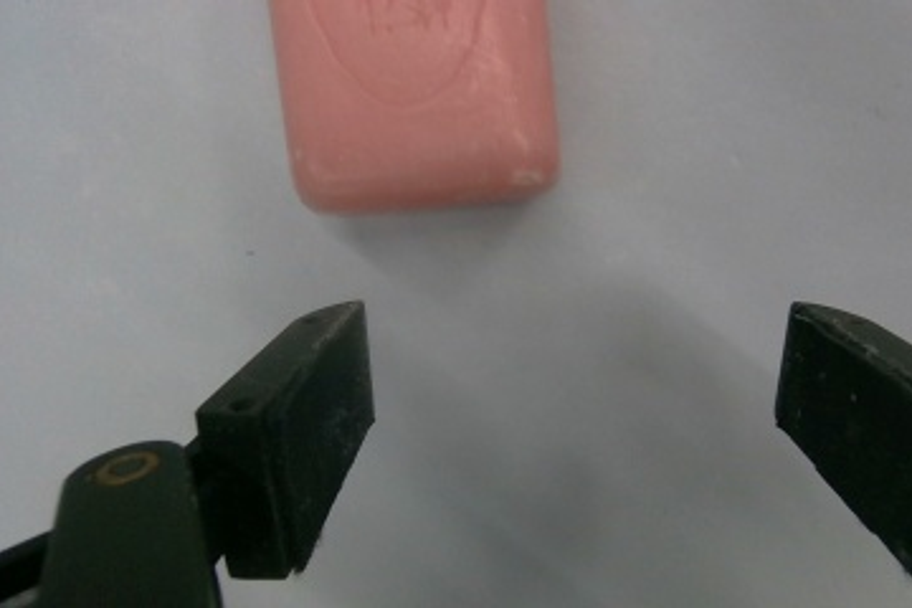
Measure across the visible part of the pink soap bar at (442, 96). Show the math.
Actual size: about 5.0 cm
Edge pixels: (285, 109), (553, 87)
Apparent size = sqrt((553 - 285)^2 + (109 - 87)^2) = 269 px
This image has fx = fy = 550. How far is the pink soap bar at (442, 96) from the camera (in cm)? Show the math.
Distance = focal length * actual size / apparent size = 550 * 5.0 / 269 = 10.2 cm
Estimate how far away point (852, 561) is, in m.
0.138
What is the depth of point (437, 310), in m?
0.132
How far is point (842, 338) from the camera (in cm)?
7.9
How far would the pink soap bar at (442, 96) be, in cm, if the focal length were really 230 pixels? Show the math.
Distance = focal length * actual size / apparent size = 230 * 5.0 / 269 = 4.3 cm
